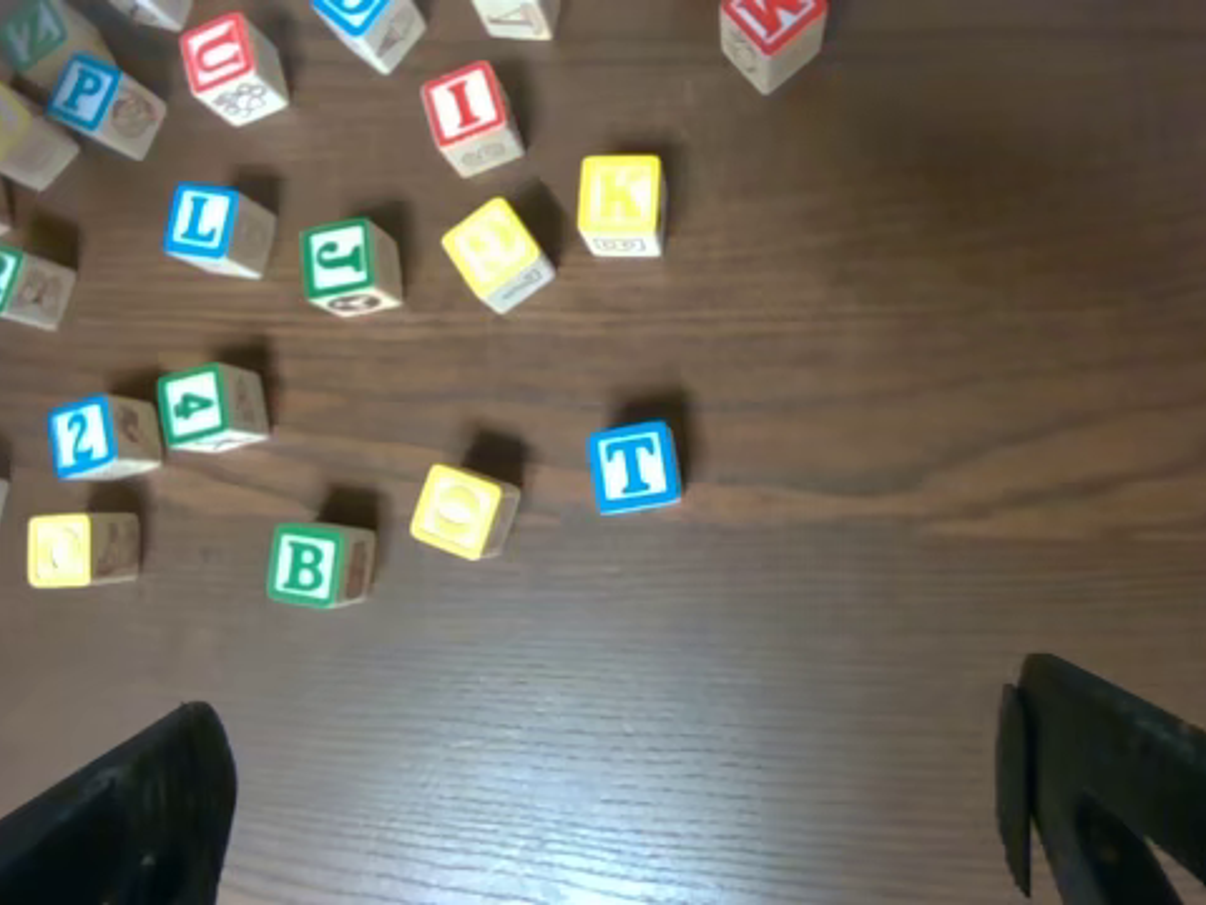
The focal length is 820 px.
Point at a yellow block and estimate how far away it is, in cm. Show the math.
Location: (491, 247)
Edge pixels: (460, 269), (521, 225)
Size in pixels = √((521 - 460)² + (269 - 225)²) = 75 px
Physical size ≈ 2.9 cm
Depth = focal length · physical size / size in pixels = 820 · 2.9 / 75 = 31.7 cm
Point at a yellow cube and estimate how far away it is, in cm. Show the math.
Location: (463, 516)
Edge pixels: (452, 551), (477, 477)
Size in pixels = √((477 - 452)² + (551 - 477)²) = 78 px
Physical size ≈ 3.0 cm
Depth = focal length · physical size / size in pixels = 820 · 3.0 / 78 = 31.5 cm
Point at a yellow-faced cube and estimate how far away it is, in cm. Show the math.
Location: (619, 184)
Edge pixels: (579, 206), (664, 206)
Size in pixels = 664 - 579 = 85 px
Physical size ≈ 3.3 cm
Depth = focal length · physical size / size in pixels = 820 · 3.3 / 85 = 31.8 cm
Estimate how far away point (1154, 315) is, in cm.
30.2
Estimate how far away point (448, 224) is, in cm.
35.4
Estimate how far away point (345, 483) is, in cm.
35.4
